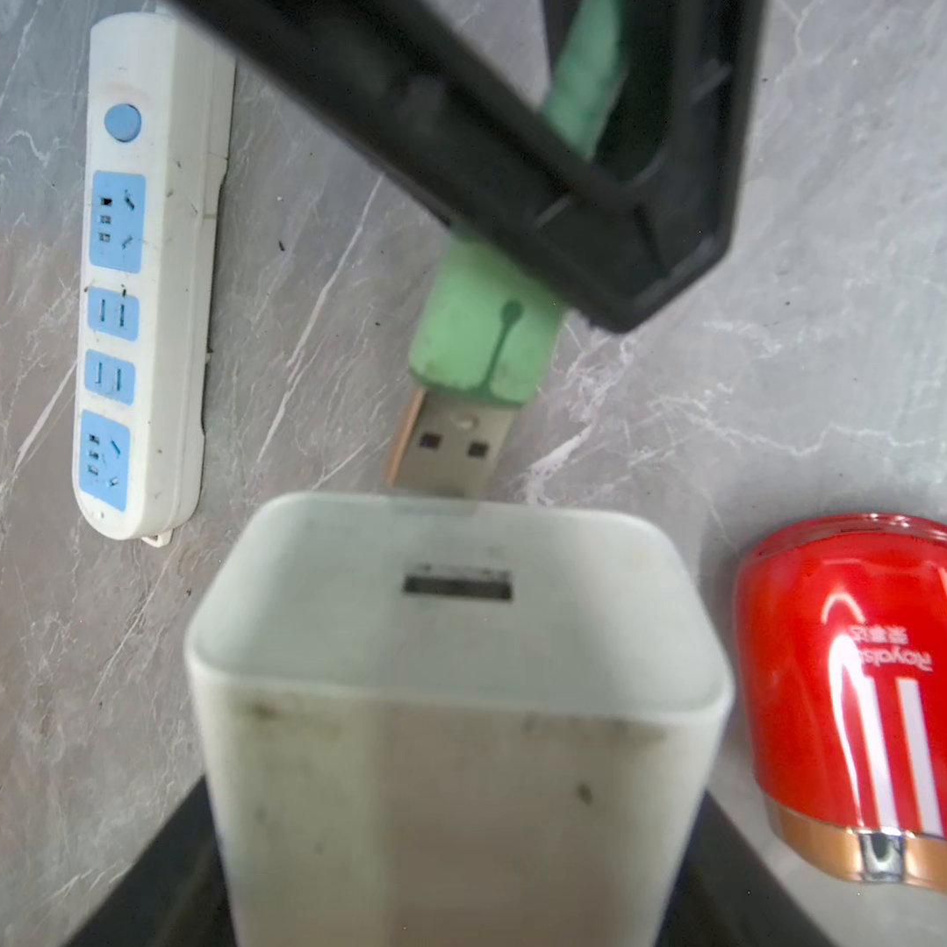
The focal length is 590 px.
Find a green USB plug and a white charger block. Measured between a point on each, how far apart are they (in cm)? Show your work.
Green USB plug: pixel (491, 321), depth ~ 5.9 cm
White charger block: pixel (461, 676), depth ~ 5.4 cm
Gap across the image ~ 3.1 cm
Depth gap = 5.9 - 5.4 = 0.5 cm
Straight-line distance = sqrt(gap across the image**2 + depth gap**2) = sqrt(3.1**2 + 0.5**2) = 3.1 cm
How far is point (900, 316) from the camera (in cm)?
13.6
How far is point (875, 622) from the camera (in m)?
0.118
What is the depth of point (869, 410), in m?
0.140
